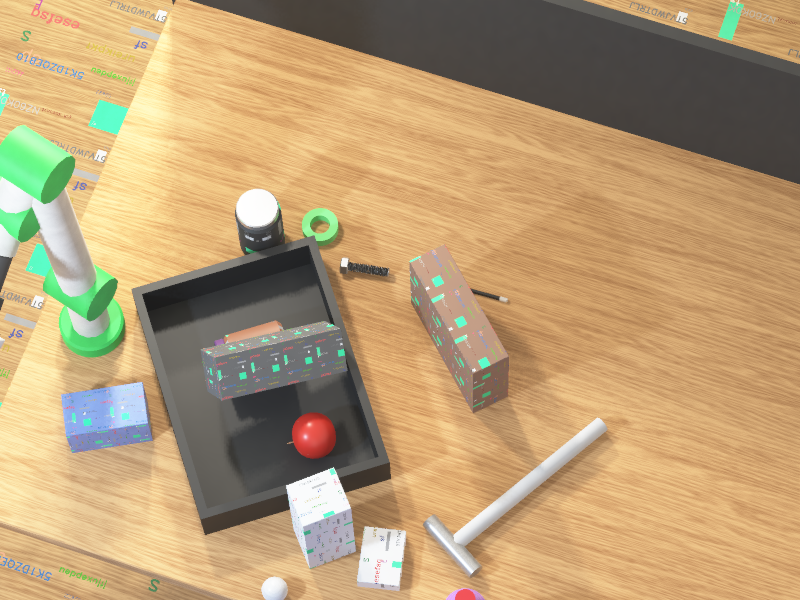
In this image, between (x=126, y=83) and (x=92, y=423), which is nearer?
(x=92, y=423)

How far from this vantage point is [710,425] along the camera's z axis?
182.19 inches

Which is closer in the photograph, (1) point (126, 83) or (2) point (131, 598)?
(2) point (131, 598)

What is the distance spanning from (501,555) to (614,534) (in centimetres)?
17.7

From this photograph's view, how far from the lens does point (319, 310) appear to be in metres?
4.72

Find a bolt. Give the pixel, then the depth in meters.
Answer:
[362,268], 4.726 meters

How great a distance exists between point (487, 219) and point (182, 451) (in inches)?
25.04

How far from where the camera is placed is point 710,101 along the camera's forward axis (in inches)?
182.56

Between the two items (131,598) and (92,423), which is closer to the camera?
(92,423)

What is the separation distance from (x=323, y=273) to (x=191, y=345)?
0.24 metres

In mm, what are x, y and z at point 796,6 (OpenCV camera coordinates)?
(771, -571, 5788)

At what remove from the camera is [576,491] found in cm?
459.0

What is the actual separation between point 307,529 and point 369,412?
264 millimetres

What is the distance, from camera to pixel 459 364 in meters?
4.56

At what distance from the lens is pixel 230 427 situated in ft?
15.22

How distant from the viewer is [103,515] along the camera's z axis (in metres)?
4.59

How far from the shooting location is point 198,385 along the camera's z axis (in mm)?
4670

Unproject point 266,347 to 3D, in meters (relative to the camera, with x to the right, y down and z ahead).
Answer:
(-0.202, 0.072, 4.510)
